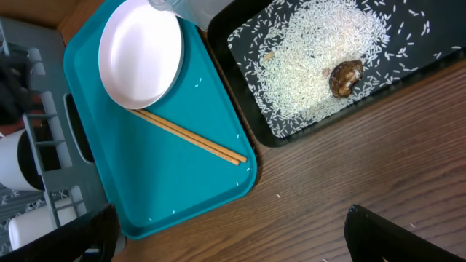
(1) I need to line up with the black tray seen at (227, 18). How far sideways in cm?
Solution: left by 0.6 centimetres
(2) Horizontal alignment with the white bowl seen at (141, 40) requires moving which way, left or right?
Solution: left
(3) on the wrist cam picture how far up or down is the white bowl seen at (141, 40) from where the fingers aim
I need it in cm.
Solution: up by 4.4 centimetres
(4) 70 centimetres forward along the gripper axis — would that still leave it short of the white bowl seen at (141, 40)?
Solution: no
(5) How much more forward travel do the fingers need to be level with the black tray seen at (227, 18) in cm?
Solution: about 27.1 centimetres
(6) Before grasping, in my camera's picture, do I need to go up or down to point straight at the black tray seen at (227, 18)?
Solution: up
